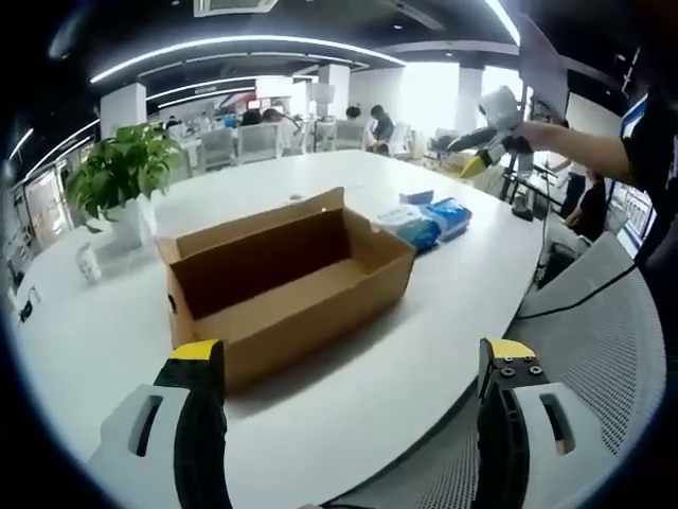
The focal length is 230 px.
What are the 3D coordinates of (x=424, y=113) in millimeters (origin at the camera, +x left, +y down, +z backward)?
(-1806, -3153, -4496)

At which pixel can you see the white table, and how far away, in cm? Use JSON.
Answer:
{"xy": [371, 403], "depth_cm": 19.4}

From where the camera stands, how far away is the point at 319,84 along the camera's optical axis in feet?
10.639

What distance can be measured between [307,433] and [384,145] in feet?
11.459

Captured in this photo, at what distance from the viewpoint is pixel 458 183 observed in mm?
860

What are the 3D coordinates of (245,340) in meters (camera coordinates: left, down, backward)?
(0.086, 0.079, -0.161)

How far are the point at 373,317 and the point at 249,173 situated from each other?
0.829 meters

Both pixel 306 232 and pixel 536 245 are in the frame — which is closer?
pixel 306 232

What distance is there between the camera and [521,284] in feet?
1.136

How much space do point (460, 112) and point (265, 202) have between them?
17.099 feet

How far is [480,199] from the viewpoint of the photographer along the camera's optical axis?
2.370 feet

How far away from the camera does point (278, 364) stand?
20.5 cm

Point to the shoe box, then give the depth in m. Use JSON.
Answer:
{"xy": [286, 280], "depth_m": 0.342}

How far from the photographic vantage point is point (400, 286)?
11.77 inches

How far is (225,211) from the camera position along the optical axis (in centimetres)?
54.7

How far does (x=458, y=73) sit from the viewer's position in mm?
3613

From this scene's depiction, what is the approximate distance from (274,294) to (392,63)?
260.61 inches

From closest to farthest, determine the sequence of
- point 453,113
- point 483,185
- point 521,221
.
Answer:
1. point 521,221
2. point 483,185
3. point 453,113
